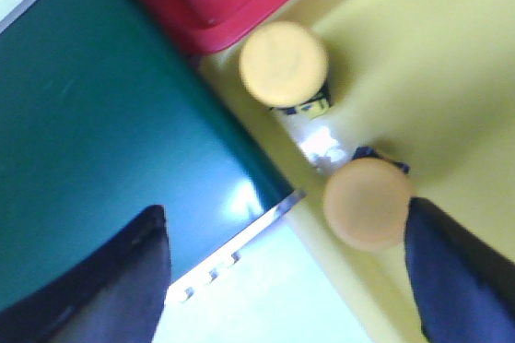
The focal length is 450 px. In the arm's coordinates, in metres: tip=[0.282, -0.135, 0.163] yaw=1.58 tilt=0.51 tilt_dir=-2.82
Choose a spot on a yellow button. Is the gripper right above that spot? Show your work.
Yellow button: at (283, 59)
Where the gripper would land: (325, 210)
Error right in the image ≈ -0.015 m
Error up in the image ≈ 0.064 m
Image right, in the arm's axes = (cos(yaw), sin(yaw)) = (cos(1.58), sin(1.58)) = (-0.009, 1.000)
Image up, in the arm's axes = (-sin(yaw), cos(yaw)) = (-1.000, -0.009)
Move = error right × image right + error up × image up = -0.015 × (-0.009, 1.000) + 0.064 × (-1.000, -0.009) = (-0.064, -0.016) m
Target = tip + move = (0.282, -0.135) + (-0.064, -0.016) = (0.218, -0.151) m
Distance to move = √((-0.064)² + (-0.016)²) = 0.066 m
Lined up (within 0.02 m)? 0.066 ≥ 0.02, so no
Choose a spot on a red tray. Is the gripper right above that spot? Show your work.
Red tray: at (207, 3)
Where the gripper would land: (325, 210)
Error right in the image ≈ -0.075 m
Error up in the image ≈ 0.121 m
Image right, in the arm's axes = (cos(yaw), sin(yaw)) = (cos(1.58), sin(1.58)) = (-0.009, 1.000)
Image up, in the arm's axes = (-sin(yaw), cos(yaw)) = (-1.000, -0.009)
Move = error right × image right + error up × image up = -0.075 × (-0.009, 1.000) + 0.121 × (-1.000, -0.009) = (-0.120, -0.076) m
Target = tip + move = (0.282, -0.135) + (-0.120, -0.076) = (0.162, -0.211) m
Distance to move = √((-0.120)² + (-0.076)²) = 0.142 m
Lined up (within 0.02 m)? 0.142 ≥ 0.02, so no
